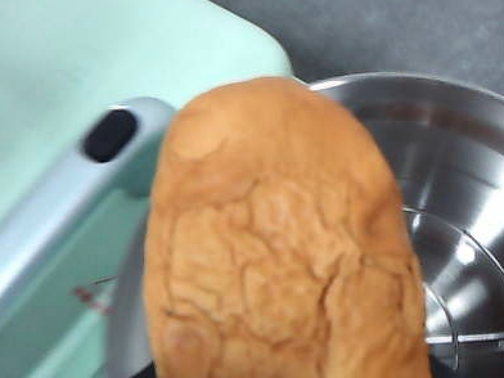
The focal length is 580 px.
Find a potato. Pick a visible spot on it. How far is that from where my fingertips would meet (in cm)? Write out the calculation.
Where the fingertips would meet: at (297, 371), depth ≈ 12.3 cm
Potato: at (289, 325), depth ≈ 8.8 cm
Ahead = object depth - fingertip depth = 8.8 - 12.3 = -3.5 cm
Right of the fingertips ≈ -0.1 cm
Down from the fingertips ≈ -1.5 cm
Straight-line distance = √(ahead² + right² + down²) = √((-3.5)² + (-0.1)² + (-1.5)²) = 3.8 cm
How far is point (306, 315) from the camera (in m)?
0.089
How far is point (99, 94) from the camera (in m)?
0.254
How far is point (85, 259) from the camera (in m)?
0.229
